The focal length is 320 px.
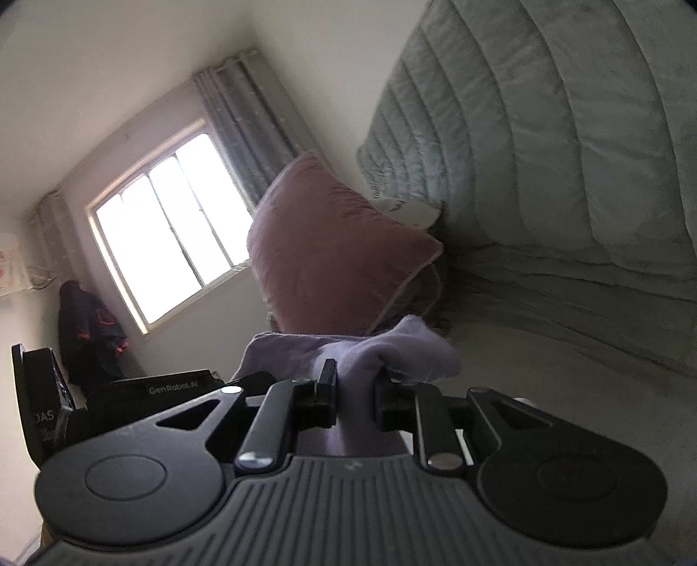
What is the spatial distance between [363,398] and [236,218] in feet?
8.728

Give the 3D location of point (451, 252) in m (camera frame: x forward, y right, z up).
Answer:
(0.818, 0.261, 0.095)

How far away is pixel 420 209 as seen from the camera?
0.778 m

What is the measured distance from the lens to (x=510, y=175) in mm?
463

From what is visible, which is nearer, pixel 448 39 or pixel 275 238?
pixel 448 39

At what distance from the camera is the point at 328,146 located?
2105 millimetres

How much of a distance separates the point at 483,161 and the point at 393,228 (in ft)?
0.714

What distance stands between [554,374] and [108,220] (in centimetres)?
323.2

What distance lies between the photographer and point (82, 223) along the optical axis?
2131mm

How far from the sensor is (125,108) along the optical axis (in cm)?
192.2

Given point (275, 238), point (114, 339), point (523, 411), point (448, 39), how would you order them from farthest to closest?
point (114, 339), point (275, 238), point (448, 39), point (523, 411)

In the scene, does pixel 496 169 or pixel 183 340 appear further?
pixel 183 340

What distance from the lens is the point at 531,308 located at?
1.732ft

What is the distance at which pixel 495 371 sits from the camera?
1.564ft

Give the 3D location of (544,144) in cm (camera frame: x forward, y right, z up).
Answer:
(36.5, 27.2, 20.4)

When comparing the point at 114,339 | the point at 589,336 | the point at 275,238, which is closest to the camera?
the point at 589,336

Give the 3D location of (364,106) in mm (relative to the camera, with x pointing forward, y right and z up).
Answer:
(1195, 56, 758)

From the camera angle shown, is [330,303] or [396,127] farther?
[396,127]

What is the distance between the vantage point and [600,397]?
284 millimetres

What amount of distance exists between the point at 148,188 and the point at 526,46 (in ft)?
9.539

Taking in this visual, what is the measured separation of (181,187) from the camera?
2.384m

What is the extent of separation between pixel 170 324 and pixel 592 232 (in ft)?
8.977

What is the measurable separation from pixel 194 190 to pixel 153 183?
16.76 inches
